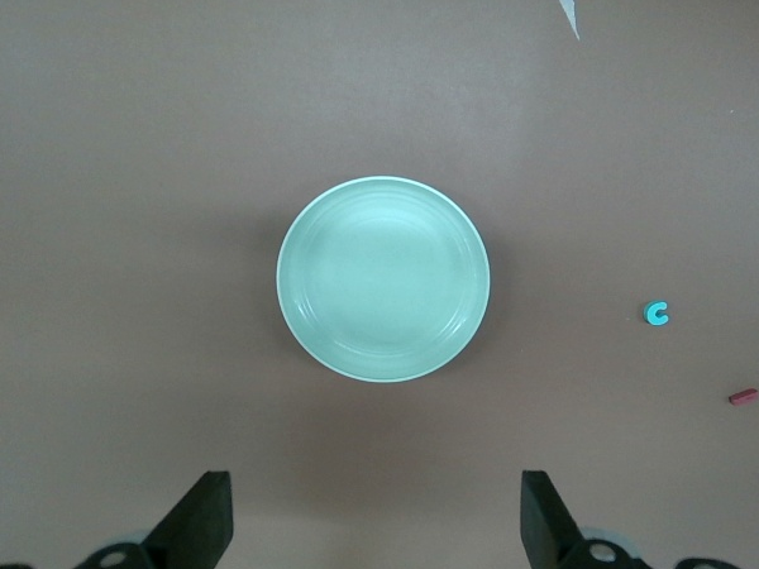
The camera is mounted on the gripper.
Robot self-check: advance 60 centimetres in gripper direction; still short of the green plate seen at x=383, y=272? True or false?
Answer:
False
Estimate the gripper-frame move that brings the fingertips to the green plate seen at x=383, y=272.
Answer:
Left 1.4 centimetres; up 5.8 centimetres; forward 31.3 centimetres
